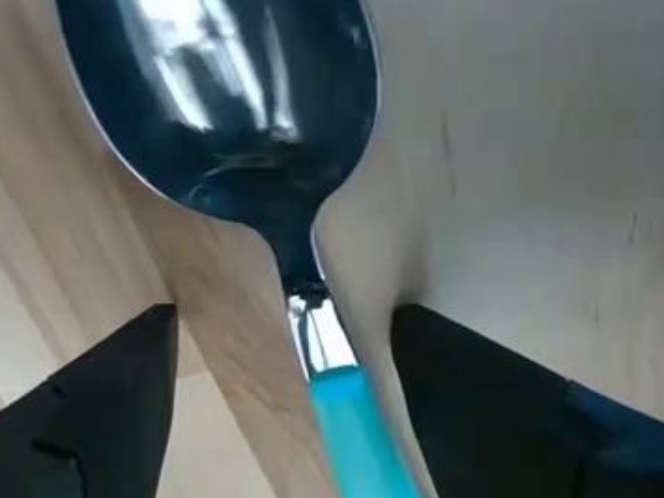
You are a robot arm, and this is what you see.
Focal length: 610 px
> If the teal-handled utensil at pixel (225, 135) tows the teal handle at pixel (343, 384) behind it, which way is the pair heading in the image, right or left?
left
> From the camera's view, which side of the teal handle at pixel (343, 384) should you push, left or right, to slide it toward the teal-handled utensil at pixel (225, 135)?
right
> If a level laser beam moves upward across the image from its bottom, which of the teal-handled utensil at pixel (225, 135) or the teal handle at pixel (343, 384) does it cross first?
the teal handle
